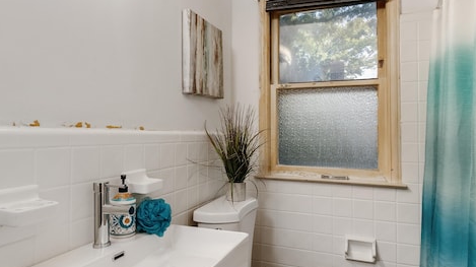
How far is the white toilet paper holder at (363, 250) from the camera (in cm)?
182.8
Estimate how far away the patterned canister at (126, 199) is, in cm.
105.9
